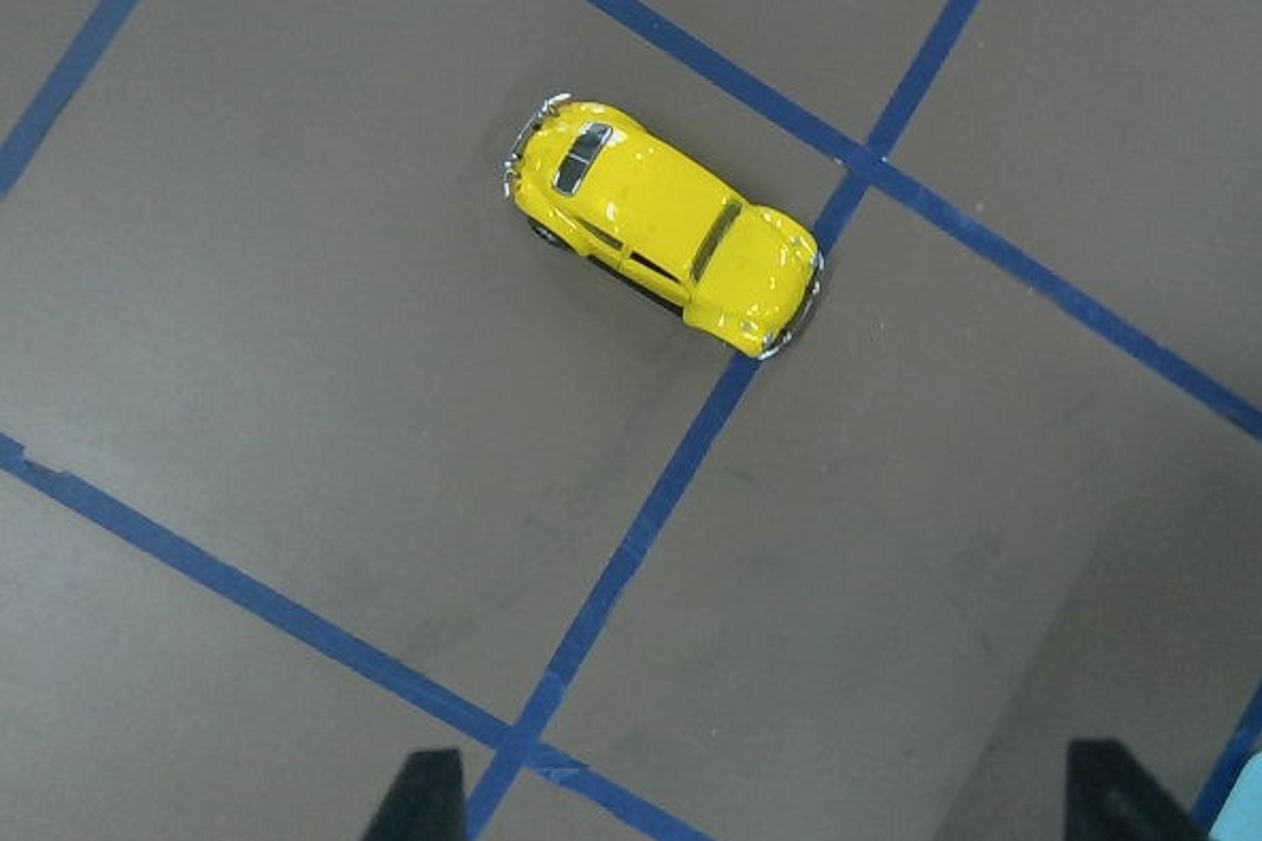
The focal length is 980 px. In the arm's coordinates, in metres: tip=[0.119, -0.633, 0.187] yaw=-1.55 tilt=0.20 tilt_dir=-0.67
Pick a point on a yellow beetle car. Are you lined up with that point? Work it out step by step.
Yellow beetle car: pixel (603, 190)
Where the gripper would land: (655, 606)
Gap right in the picture ≈ -0.018 m
Gap up in the picture ≈ 0.137 m
Picture right, in the arm's axes = (cos(yaw), sin(yaw)) = (cos(-1.55), sin(-1.55)) = (0.021, -1.000)
Picture up, in the arm's axes = (-sin(yaw), cos(yaw)) = (1.000, 0.021)
Move = gap right × picture right + gap up × picture up = -0.018 × (0.021, -1.000) + 0.137 × (1.000, 0.021) = (0.137, 0.021) m
Goal = tip + move = (0.119, -0.633) + (0.137, 0.021) = (0.256, -0.612) m
Length of the move = √(0.137² + 0.021²) = 0.139 m
Lined up (within 0.02 m)? 0.139 ≥ 0.02, so no
